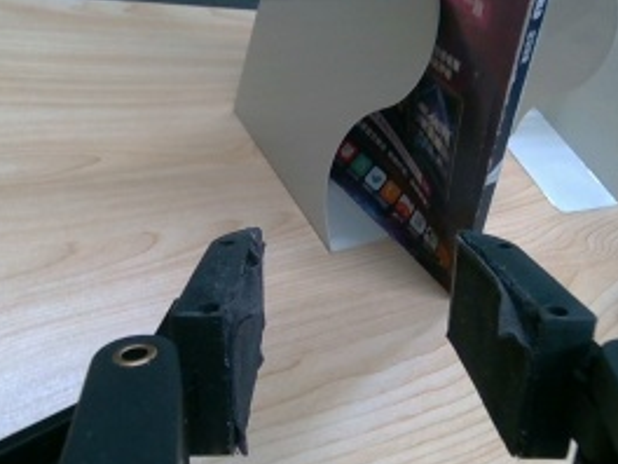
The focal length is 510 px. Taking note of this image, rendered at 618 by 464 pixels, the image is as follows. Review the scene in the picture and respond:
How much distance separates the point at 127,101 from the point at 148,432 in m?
0.325

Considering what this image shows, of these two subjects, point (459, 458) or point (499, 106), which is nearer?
point (499, 106)

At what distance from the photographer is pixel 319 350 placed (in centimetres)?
27.2

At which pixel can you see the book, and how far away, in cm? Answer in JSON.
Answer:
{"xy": [445, 137], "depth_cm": 24.9}

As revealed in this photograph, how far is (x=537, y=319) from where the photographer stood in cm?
7.3

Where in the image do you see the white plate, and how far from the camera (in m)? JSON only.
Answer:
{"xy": [328, 90], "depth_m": 0.277}

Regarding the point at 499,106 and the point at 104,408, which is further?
the point at 499,106

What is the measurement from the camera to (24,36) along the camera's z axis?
35.1 centimetres

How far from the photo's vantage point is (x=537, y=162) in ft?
1.523

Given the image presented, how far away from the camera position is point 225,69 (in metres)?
0.403

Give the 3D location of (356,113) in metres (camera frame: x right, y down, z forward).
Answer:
(0.025, -0.060, 0.262)

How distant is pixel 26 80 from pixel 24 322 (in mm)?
175

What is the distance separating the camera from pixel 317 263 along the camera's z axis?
308mm

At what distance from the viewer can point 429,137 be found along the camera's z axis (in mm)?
268

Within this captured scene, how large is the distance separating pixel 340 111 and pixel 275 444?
0.170 m

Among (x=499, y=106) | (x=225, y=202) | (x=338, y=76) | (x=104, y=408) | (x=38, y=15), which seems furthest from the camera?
(x=38, y=15)

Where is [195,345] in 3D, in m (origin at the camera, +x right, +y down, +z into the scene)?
(-0.016, 0.016, 0.073)

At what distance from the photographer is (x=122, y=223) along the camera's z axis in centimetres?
28.2

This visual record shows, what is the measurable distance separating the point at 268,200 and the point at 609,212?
1.053ft
